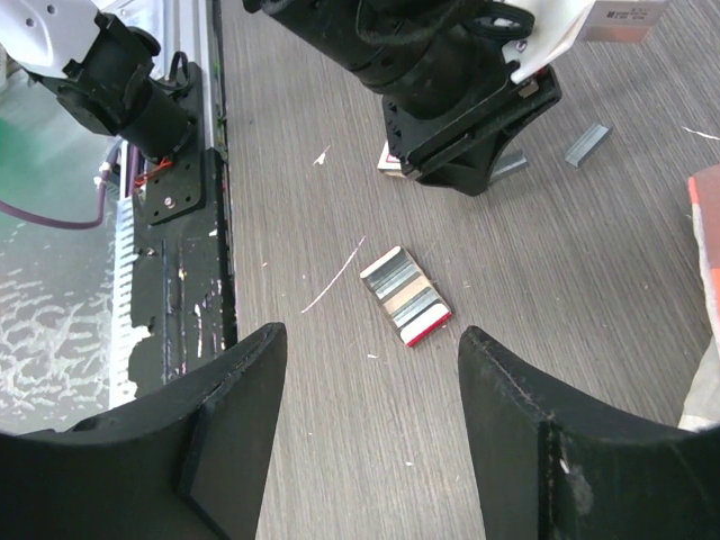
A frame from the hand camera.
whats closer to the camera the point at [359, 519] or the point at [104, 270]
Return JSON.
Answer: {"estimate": "point at [359, 519]"}
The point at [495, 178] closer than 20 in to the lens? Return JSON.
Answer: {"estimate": true}
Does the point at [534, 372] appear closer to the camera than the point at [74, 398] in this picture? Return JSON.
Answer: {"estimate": true}
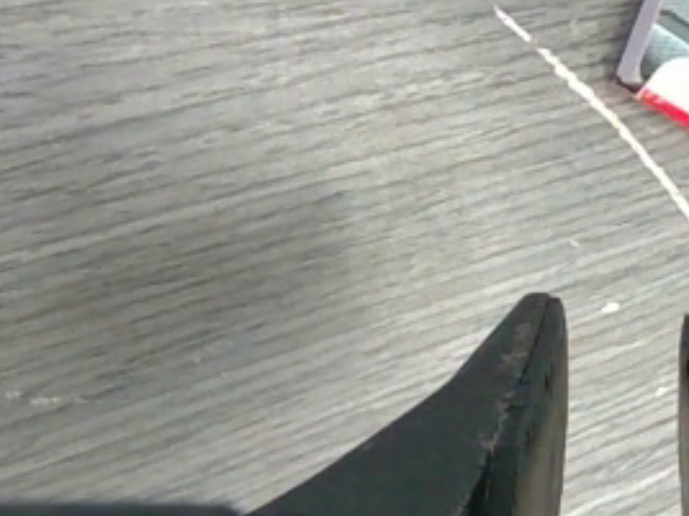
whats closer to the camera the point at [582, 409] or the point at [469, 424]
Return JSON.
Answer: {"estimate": "point at [469, 424]"}
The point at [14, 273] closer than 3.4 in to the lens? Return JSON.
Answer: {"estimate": false}
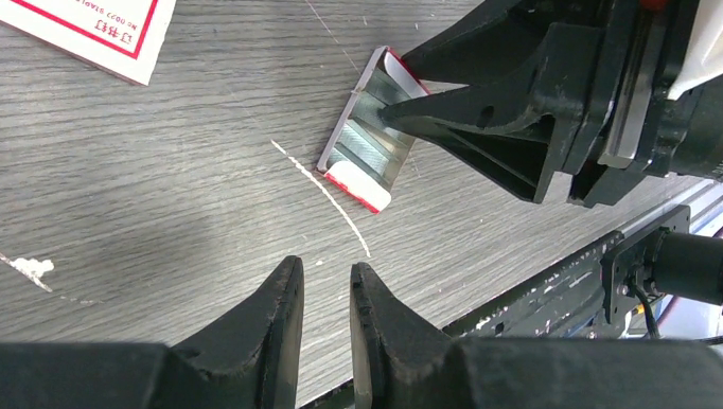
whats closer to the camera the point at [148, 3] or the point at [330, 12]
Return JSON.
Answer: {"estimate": "point at [148, 3]"}
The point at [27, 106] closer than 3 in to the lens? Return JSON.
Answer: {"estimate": false}
